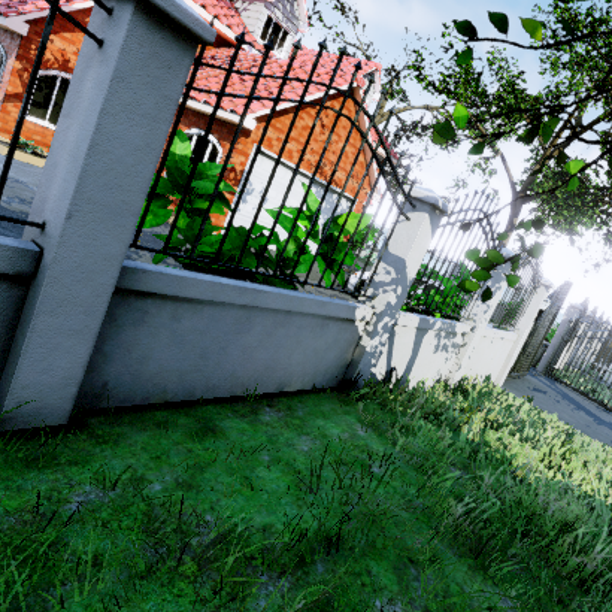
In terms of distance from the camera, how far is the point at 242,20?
18417 millimetres

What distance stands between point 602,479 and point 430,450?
10.1 feet

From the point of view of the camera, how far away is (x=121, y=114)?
2.33 meters

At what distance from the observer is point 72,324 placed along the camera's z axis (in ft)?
8.58

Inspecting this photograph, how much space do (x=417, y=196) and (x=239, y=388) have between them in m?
2.60

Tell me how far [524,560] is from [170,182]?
4.46 m

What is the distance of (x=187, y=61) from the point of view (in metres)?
2.44

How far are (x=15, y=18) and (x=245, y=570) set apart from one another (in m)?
15.5

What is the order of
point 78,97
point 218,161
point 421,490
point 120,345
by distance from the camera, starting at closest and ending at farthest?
point 78,97
point 120,345
point 421,490
point 218,161

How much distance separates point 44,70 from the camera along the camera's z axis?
46.5ft

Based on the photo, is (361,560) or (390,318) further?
(390,318)

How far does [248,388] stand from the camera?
4112 mm

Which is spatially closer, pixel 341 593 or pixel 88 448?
pixel 341 593

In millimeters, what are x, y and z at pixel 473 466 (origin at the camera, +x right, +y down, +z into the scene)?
(1658, 1574, 4520)

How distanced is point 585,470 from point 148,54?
19.5 ft

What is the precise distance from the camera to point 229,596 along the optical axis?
2087mm

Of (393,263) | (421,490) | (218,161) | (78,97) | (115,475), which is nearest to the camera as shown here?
(78,97)

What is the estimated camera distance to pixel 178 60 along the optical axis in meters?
2.41

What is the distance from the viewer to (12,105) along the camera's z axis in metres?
14.0

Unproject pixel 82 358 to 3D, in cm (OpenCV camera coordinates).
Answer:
(-120, 29, 274)

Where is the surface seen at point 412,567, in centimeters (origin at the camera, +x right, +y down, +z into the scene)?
(63, 152, 270)

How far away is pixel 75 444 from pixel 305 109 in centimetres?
1235

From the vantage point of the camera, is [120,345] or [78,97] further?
[120,345]
